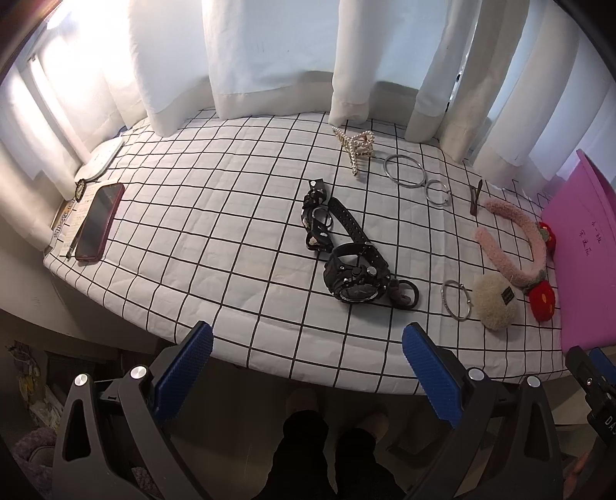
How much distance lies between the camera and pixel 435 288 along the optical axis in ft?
0.830

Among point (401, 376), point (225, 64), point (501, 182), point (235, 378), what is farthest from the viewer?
point (235, 378)

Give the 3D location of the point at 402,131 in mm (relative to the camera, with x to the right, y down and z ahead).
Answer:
(180, -238, 377)

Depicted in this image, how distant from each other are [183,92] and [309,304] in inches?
18.67

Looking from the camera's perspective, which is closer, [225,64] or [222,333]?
[222,333]

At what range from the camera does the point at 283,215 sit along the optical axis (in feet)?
0.963

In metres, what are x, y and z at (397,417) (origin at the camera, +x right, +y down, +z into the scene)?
(0.381, 0.689, 0.788)

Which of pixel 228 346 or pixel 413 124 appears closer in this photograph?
pixel 228 346

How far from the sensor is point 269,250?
0.274 meters

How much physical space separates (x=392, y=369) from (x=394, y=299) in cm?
7.7

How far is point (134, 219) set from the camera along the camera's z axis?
0.973 ft

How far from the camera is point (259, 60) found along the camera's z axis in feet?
0.905

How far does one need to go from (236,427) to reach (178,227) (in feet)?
2.964

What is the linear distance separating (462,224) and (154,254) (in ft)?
1.439

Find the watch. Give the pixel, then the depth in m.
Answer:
[356, 275], 0.209 m

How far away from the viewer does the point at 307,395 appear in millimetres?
810

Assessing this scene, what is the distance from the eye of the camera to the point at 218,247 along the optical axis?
0.905 feet

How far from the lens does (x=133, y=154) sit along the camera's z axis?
1.202 ft
